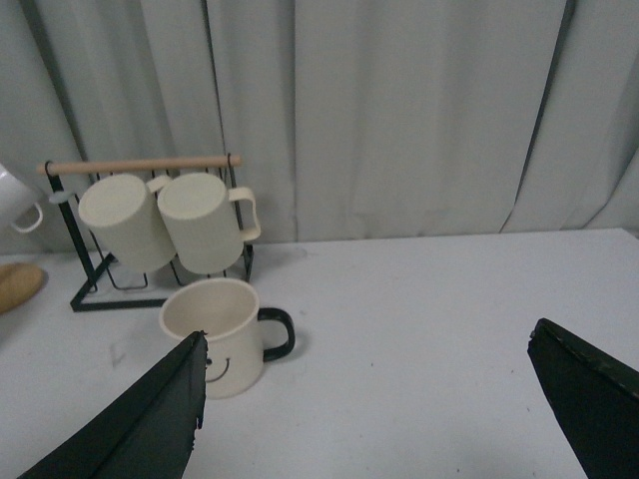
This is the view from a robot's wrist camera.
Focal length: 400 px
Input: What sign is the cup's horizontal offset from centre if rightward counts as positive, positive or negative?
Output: negative
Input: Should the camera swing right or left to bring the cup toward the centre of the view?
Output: left
